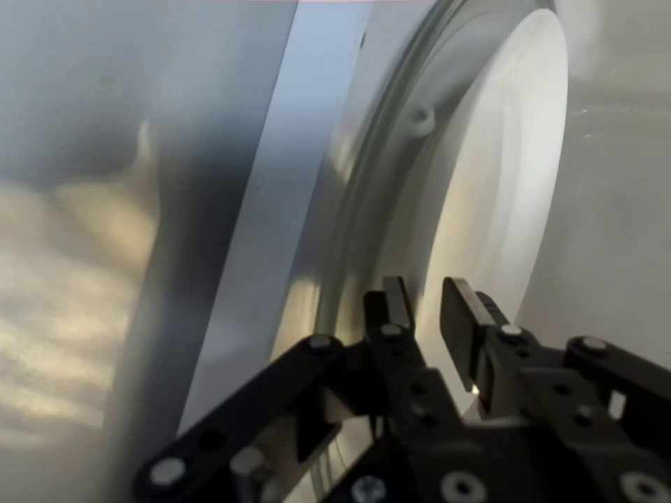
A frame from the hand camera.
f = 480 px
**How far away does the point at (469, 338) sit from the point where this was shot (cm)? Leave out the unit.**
13.7

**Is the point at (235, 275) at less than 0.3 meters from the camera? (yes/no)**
yes

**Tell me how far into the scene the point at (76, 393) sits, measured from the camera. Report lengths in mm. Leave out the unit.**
137

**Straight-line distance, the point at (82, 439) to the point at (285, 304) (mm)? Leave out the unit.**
73

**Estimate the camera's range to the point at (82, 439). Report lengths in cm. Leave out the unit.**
14.2

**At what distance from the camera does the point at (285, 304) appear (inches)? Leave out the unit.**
5.6

